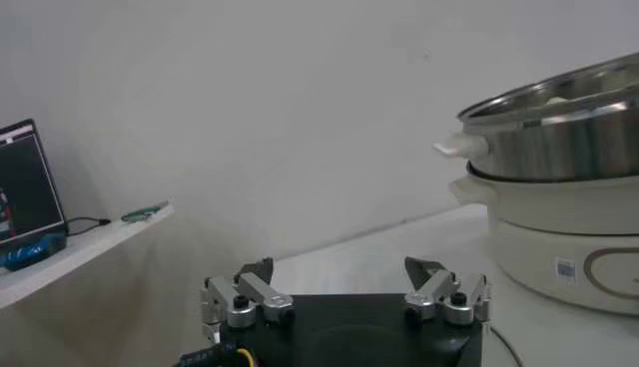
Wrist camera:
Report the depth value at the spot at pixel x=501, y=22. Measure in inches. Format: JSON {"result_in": 24.9}
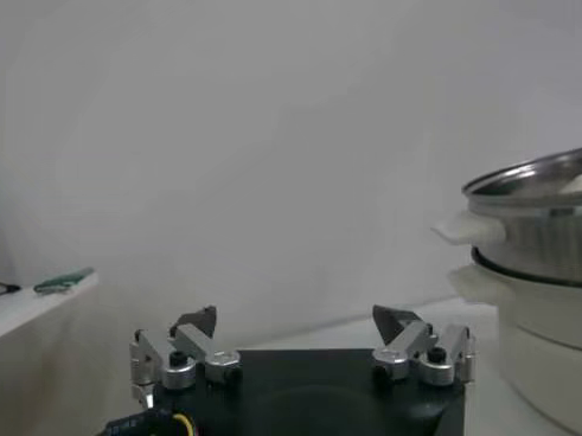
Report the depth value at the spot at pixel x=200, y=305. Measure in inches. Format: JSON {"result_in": 28.1}
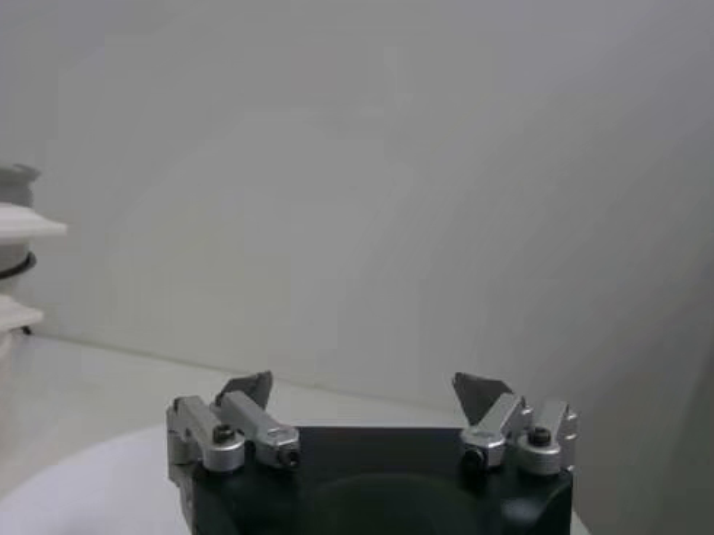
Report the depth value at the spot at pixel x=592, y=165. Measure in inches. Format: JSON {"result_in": 22.6}
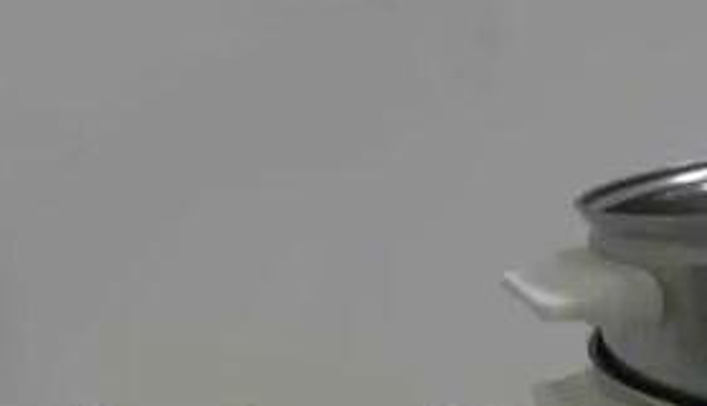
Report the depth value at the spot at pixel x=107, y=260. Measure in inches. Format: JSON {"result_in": 25.4}
